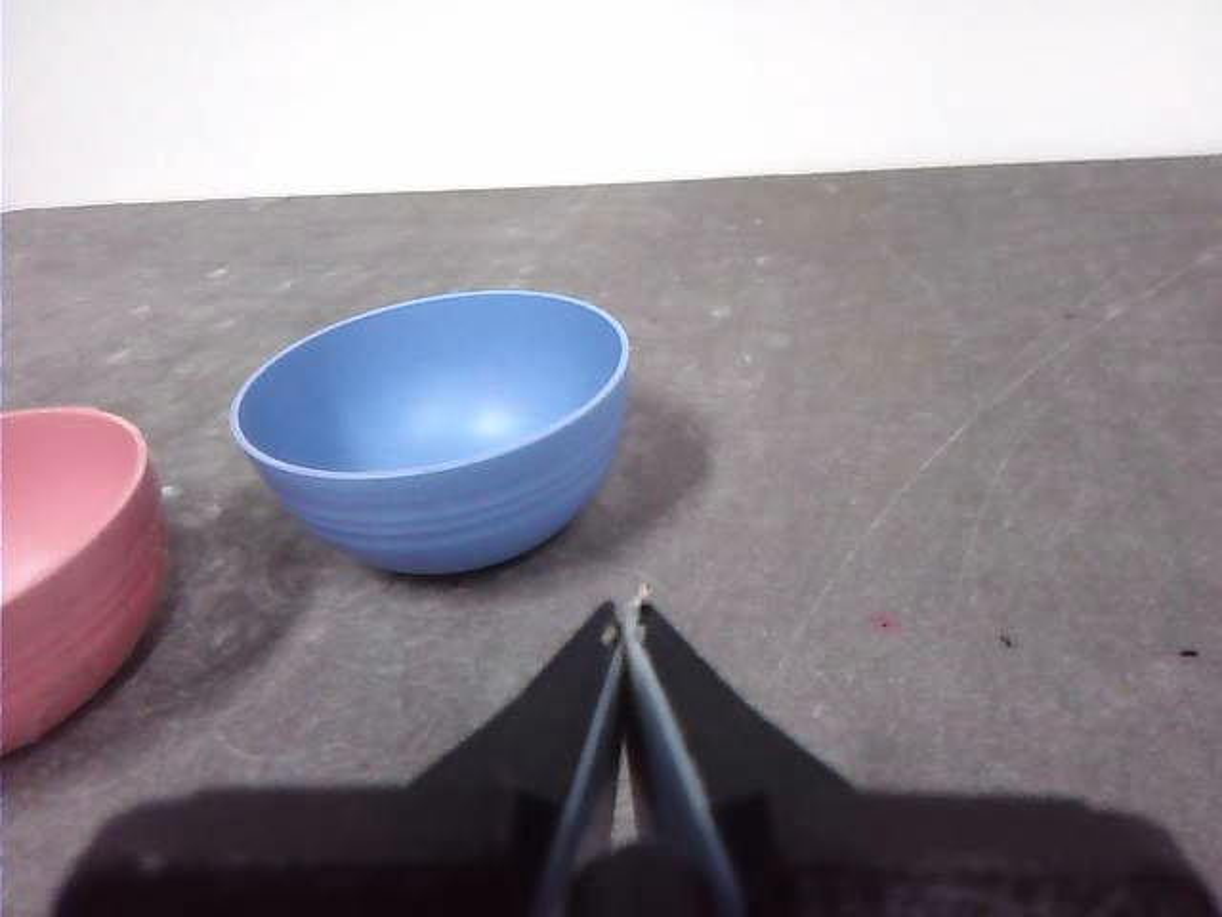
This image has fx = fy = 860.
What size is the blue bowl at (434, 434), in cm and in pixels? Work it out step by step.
Actual size ~ 12.4 cm
Edges: (260, 471), (625, 398)
Apparent size = sqrt((625 - 260)**2 + (471 - 398)**2) = 372 px
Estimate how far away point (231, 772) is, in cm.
26.9
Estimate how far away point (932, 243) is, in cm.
56.4
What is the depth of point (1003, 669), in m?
0.269
